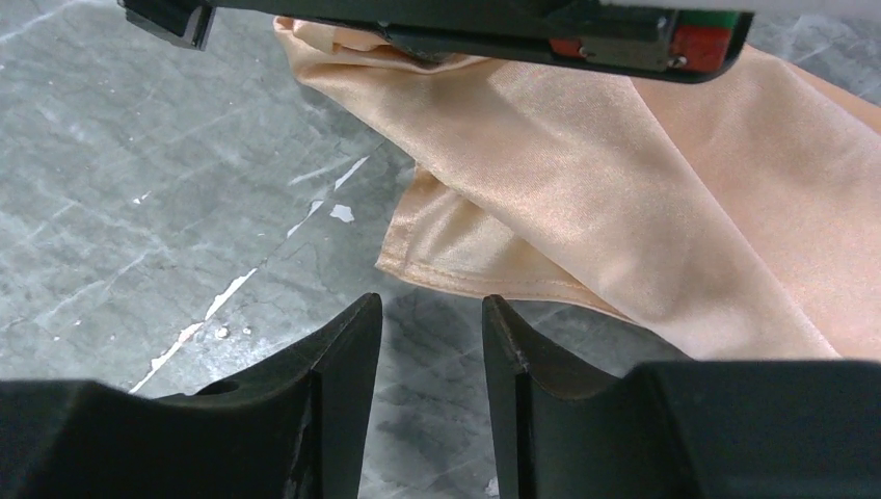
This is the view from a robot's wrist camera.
Question: How far is the peach-tan satin napkin seen at (662, 203) beyond where the jaws currently end, along the gripper axis?
Answer: 1.9 cm

Question: What side-to-side motion aligns the claw with the peach-tan satin napkin seen at (662, 203)?
Answer: 7.2 cm right

